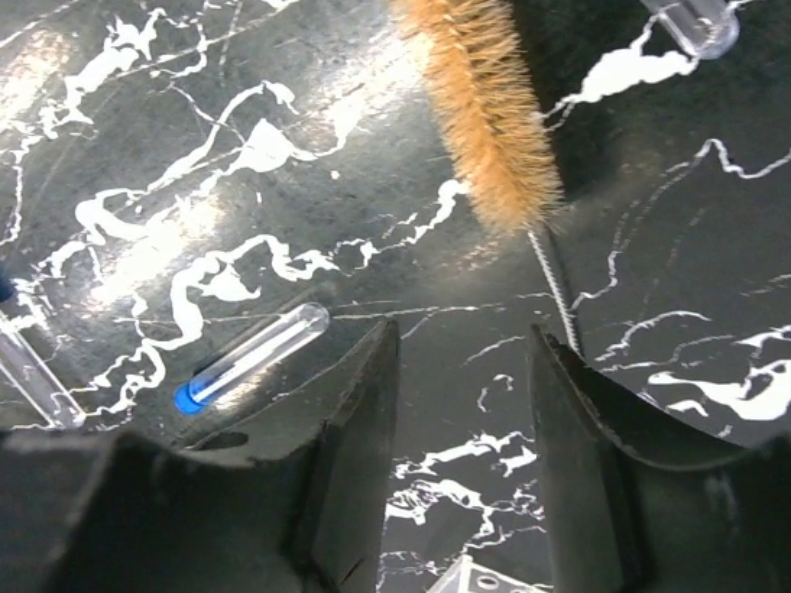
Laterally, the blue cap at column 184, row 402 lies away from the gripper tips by 0.116m left.
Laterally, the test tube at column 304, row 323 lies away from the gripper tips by 0.057m left.
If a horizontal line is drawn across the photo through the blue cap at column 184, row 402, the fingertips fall above it.
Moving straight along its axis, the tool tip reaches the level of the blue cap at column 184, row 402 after 0.024m.
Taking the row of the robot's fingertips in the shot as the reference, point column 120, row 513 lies below it.
